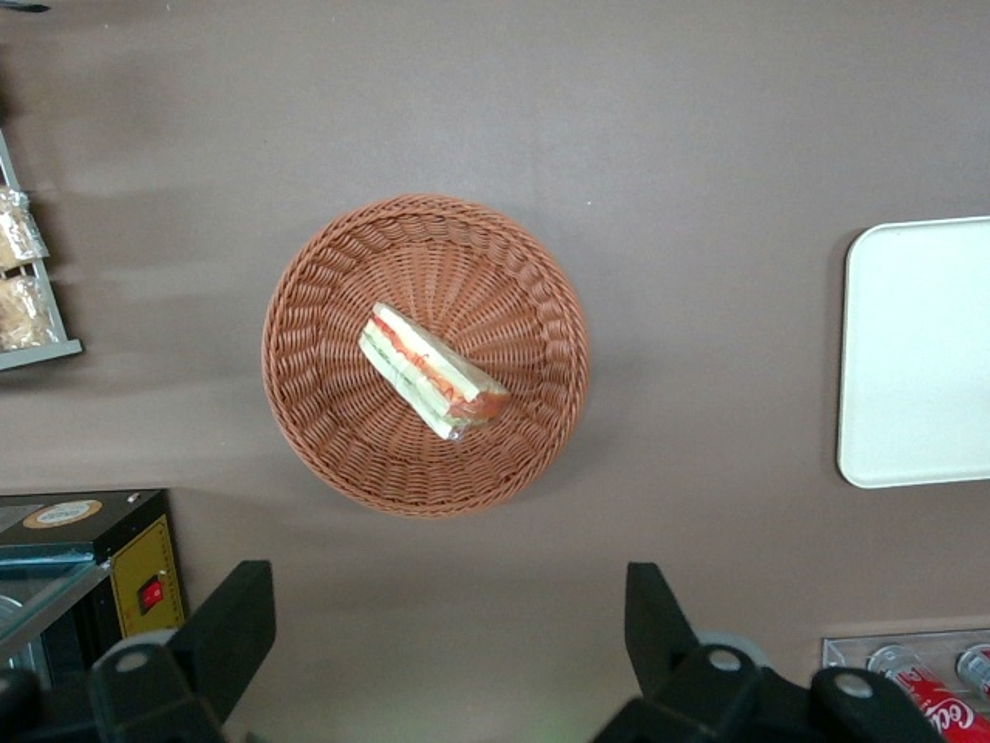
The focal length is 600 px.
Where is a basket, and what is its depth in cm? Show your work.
Position in the image: (317, 427)
Edges: (274, 412), (578, 300)
Span in pixels = √((578 − 274)² + (412 − 300)²) = 324 px
Physical span ≈ 29.2 cm
Distance = focal length × physical span / span in pixels = 600 × 29.2 / 324 = 54.1 cm
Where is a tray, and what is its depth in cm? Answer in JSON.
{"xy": [922, 358], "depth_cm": 59.4}
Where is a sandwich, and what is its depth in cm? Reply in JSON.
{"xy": [430, 372], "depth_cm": 49.6}
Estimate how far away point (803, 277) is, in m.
0.577
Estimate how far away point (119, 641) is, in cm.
52.4
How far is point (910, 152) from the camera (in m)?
0.554
